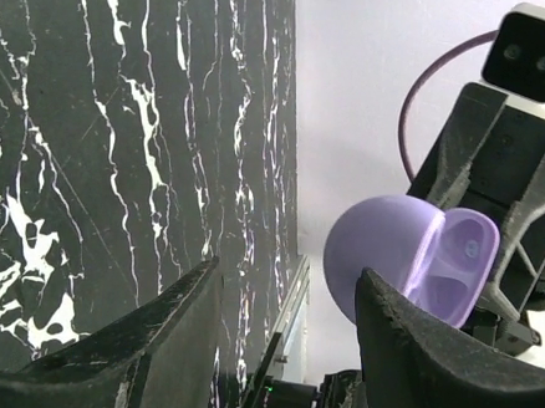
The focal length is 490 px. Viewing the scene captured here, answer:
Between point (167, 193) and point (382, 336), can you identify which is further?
point (167, 193)

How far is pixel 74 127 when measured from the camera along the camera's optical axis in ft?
0.678

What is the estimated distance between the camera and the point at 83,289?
219 millimetres

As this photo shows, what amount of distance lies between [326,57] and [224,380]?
42.9 centimetres

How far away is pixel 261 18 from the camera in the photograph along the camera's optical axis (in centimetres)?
46.6

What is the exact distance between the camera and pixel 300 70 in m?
0.660

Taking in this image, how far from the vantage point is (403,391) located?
0.087 meters

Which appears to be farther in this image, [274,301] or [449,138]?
[274,301]

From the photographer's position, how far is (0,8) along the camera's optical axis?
0.165 meters

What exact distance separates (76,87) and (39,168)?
4.0 cm

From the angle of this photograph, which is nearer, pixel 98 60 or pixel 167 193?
pixel 98 60

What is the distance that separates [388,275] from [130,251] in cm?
15.7

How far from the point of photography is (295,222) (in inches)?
27.56

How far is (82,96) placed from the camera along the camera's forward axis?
0.210m

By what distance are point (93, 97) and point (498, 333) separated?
29.5cm

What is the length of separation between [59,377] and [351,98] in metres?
0.633

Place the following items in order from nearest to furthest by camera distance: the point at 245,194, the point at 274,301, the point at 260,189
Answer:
the point at 245,194
the point at 260,189
the point at 274,301

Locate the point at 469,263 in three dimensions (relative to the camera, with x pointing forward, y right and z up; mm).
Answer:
(148, 61, -18)

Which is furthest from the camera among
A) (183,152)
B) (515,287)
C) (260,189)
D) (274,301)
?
(274,301)

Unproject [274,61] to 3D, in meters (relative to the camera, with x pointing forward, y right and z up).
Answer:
(0.520, 0.002, 0.151)

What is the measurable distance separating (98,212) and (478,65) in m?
0.545

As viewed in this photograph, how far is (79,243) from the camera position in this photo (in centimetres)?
21.4

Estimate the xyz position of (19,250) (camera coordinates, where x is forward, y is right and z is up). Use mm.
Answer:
(180, -92, -17)
